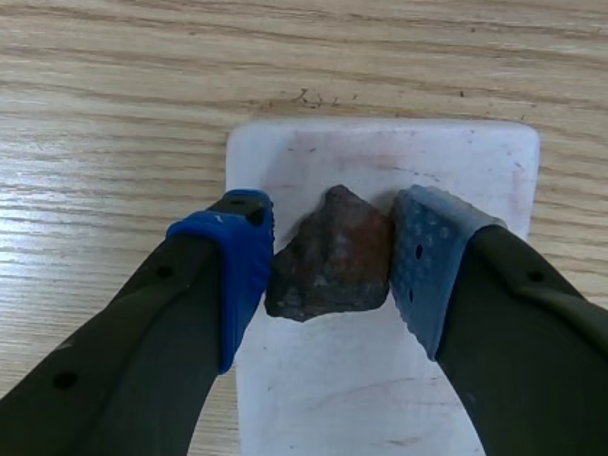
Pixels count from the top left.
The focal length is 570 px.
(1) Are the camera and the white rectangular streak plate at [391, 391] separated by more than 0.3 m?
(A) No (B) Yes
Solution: (A) No
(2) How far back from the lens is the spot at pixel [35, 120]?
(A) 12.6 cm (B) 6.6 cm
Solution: (A) 12.6 cm
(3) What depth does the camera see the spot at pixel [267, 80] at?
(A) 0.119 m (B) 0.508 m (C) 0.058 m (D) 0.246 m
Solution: (A) 0.119 m
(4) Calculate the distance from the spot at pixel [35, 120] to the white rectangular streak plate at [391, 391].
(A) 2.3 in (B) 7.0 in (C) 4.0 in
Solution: (C) 4.0 in
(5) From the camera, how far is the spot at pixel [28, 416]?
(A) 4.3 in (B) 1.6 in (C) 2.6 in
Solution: (C) 2.6 in
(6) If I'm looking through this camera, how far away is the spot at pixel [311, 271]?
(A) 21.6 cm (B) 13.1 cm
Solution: (B) 13.1 cm
